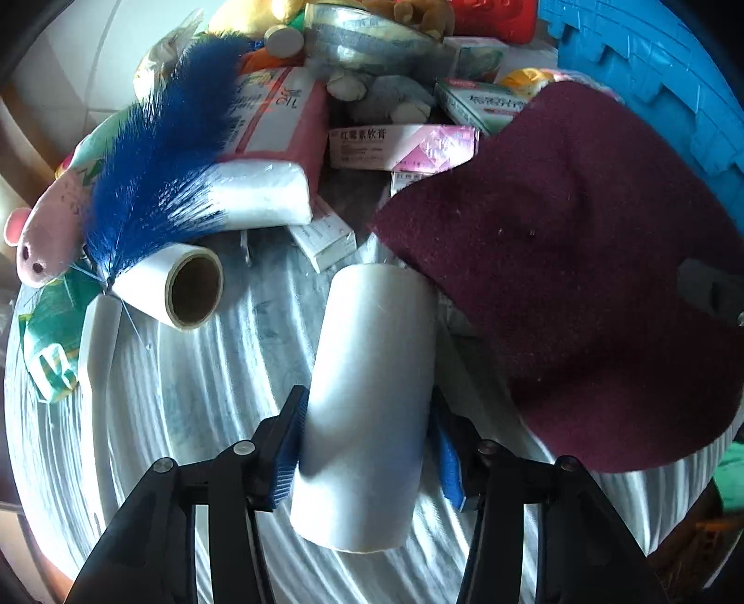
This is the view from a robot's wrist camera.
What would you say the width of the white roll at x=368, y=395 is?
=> Around 0.042 m, I'd say.
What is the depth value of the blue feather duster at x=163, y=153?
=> I'd estimate 0.088 m.
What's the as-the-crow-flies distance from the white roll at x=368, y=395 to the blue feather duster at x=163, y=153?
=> 0.133 m or so.
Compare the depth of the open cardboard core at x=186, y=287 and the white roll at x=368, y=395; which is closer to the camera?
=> The white roll is closer.
